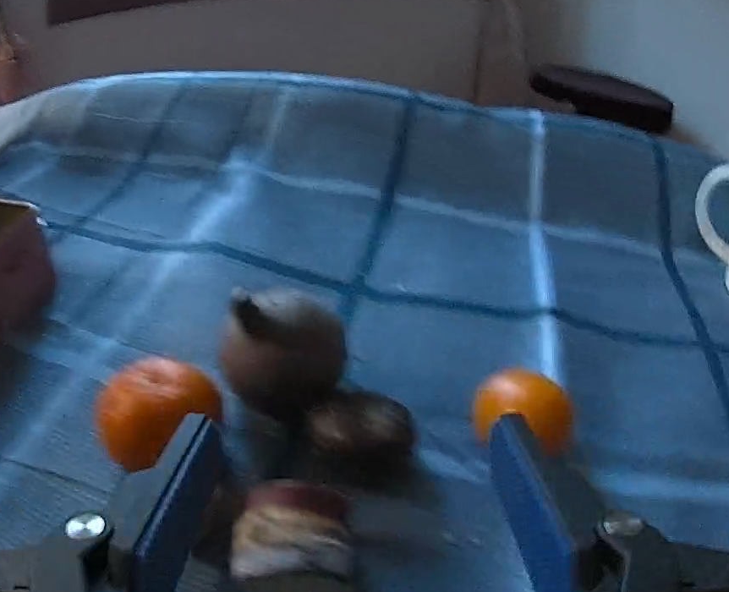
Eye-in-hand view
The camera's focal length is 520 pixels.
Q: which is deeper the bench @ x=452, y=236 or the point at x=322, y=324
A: the bench @ x=452, y=236
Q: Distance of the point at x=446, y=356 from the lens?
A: 9.4 in
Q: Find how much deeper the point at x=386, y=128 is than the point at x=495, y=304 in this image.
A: 4.6 in
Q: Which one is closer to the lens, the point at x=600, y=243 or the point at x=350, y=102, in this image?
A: the point at x=600, y=243
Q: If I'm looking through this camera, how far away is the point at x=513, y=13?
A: 81.8 in
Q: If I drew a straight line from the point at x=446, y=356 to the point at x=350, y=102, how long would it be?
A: 9.8 in
